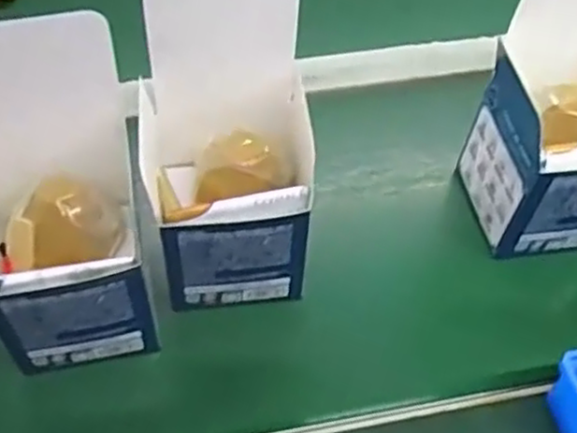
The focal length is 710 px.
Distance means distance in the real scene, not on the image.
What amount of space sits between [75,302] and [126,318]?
0.033m

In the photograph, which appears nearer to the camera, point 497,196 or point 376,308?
point 497,196

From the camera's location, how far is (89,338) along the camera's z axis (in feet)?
1.289

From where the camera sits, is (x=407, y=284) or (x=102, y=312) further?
(x=407, y=284)

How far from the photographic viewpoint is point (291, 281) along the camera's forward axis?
43.5 cm

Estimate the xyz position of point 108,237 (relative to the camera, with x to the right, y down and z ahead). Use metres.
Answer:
(-0.101, 0.011, 0.392)

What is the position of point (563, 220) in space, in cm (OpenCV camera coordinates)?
(16.7, 0.2, 44.7)

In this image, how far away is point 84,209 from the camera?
378 mm

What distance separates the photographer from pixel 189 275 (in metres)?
0.413

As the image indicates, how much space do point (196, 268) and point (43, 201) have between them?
3.67 inches

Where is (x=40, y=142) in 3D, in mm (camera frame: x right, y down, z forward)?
(-132, -39, 370)

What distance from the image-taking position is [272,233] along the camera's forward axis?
15.22 inches

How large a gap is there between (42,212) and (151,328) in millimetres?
94

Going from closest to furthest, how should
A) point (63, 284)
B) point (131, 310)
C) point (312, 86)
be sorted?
point (63, 284)
point (131, 310)
point (312, 86)

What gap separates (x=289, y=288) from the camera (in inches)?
17.40

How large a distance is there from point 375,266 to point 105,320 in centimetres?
26.9

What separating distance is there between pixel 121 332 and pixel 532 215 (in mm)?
252

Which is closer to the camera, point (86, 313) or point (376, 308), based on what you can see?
point (86, 313)

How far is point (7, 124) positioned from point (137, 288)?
0.355 feet

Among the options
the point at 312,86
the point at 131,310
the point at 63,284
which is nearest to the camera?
the point at 63,284

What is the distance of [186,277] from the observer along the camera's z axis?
413 mm

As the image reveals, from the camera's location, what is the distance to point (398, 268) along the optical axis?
595 millimetres

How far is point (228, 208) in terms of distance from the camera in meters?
0.370
